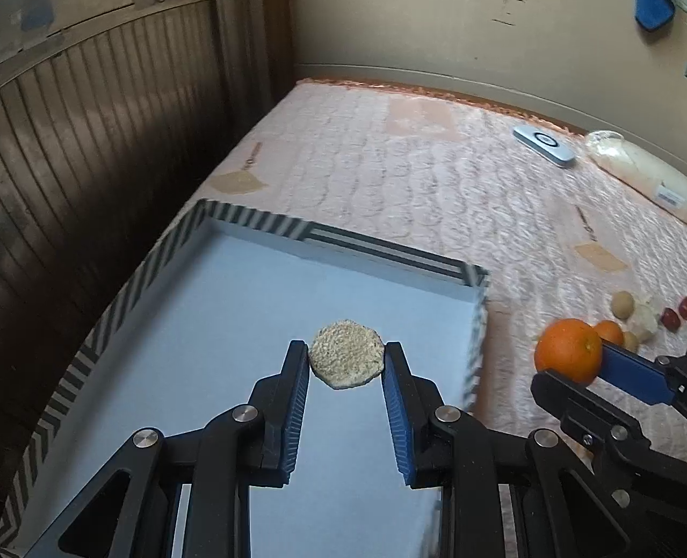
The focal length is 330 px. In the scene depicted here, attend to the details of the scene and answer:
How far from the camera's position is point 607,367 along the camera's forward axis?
0.11 m

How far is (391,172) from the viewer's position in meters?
0.33

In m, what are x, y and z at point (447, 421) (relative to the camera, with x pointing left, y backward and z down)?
(-0.026, -0.076, 0.036)

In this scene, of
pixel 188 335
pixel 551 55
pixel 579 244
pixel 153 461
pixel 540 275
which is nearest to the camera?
pixel 153 461

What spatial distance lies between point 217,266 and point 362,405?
149 millimetres

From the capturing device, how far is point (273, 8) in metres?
0.49

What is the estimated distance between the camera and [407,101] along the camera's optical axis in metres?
0.46

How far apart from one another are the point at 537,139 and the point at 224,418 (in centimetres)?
49.3

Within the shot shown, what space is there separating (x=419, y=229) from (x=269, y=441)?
9.28 inches

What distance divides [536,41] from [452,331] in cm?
70.8

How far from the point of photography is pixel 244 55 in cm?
51.5

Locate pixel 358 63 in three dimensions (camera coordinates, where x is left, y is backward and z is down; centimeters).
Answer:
(-3.3, -63.5, -48.7)

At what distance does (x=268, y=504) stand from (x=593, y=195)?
1.553 feet

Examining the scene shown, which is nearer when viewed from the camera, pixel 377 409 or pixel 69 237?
pixel 377 409

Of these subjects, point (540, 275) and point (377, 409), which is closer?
point (377, 409)

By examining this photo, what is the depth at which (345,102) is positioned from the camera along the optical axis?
1.494ft

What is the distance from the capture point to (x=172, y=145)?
0.41 meters

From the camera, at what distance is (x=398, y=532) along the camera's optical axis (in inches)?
5.31

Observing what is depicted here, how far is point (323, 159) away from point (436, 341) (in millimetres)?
234

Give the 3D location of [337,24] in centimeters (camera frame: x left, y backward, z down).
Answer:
(1.4, -56.9, -55.7)

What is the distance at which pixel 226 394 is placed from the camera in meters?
0.18

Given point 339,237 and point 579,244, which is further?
point 579,244

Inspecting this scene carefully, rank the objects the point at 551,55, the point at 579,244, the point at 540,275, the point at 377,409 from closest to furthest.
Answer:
the point at 377,409 → the point at 540,275 → the point at 579,244 → the point at 551,55
